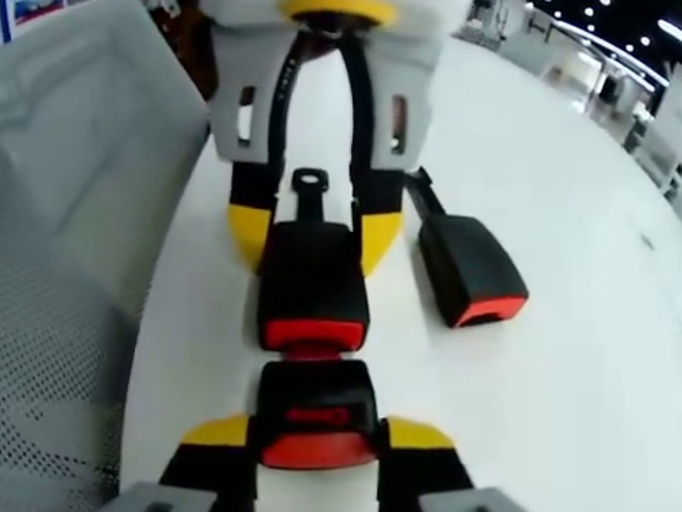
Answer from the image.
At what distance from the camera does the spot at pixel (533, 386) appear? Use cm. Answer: Approx. 14.9 centimetres
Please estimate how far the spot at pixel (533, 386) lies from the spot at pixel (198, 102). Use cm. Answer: Approx. 42.2 centimetres
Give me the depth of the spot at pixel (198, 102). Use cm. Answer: Approx. 30.9 centimetres
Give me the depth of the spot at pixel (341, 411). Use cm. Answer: Approx. 10.9 centimetres
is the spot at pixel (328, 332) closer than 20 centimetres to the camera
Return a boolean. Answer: True
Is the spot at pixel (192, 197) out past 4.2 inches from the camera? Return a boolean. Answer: True
